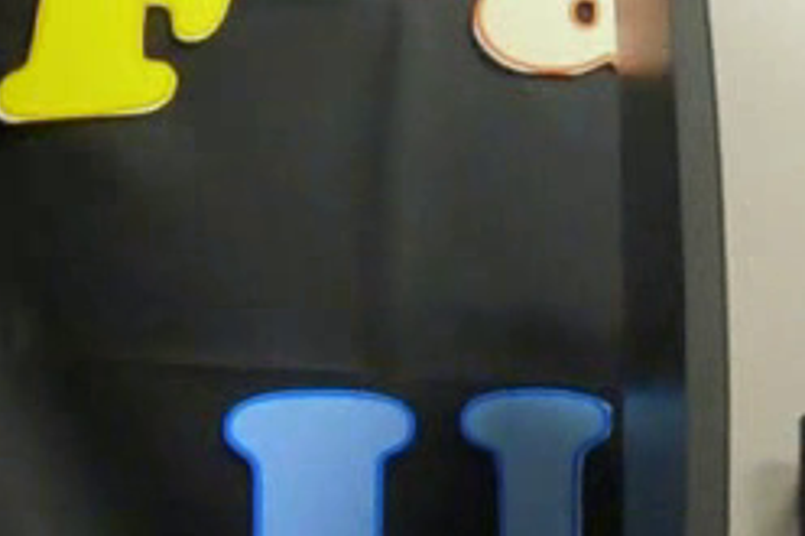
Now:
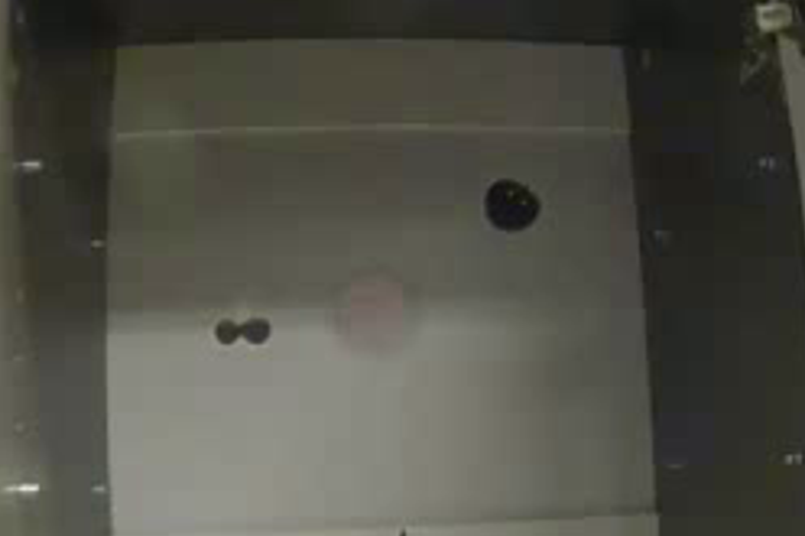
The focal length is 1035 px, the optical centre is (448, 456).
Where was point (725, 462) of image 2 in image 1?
out of view
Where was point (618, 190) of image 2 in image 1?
out of view
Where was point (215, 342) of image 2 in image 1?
hidden
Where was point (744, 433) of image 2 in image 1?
out of view
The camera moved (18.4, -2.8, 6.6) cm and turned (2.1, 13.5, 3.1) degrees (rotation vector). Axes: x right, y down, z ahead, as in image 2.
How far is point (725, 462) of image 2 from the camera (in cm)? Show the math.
Match in image 1: out of view, so can't triangulate
Depth by eye ≈ 54.8 cm
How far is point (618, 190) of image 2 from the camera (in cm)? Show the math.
Match in image 1: out of view, so can't triangulate
Depth by eye ≈ 68.6 cm
